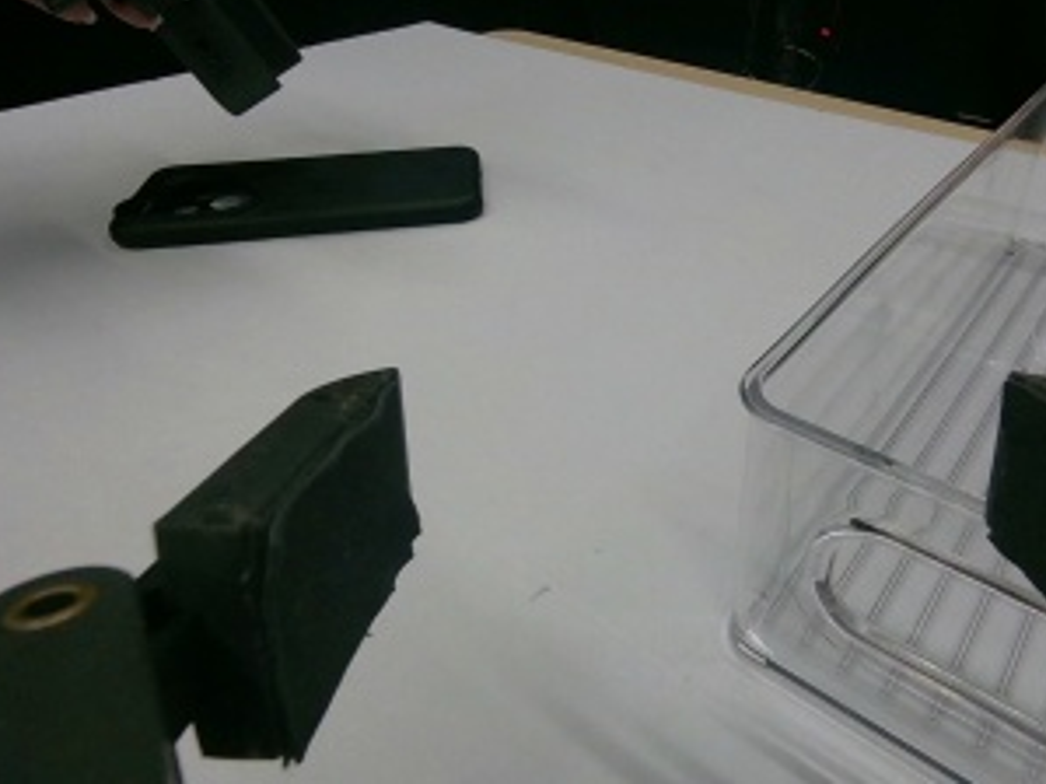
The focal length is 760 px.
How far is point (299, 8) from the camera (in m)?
1.205
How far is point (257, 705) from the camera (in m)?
0.063
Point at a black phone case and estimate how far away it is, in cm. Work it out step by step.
Location: (341, 194)
Opposite edges: (118, 210), (481, 183)
Size in the image = sqrt((481 - 118)**2 + (210 - 183)**2) = 364 px
True size ~ 16.3 cm
Distance = focal length * true size / size in the image = 760 * 16.3 / 364 = 34.0 cm
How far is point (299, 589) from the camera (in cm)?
6.6
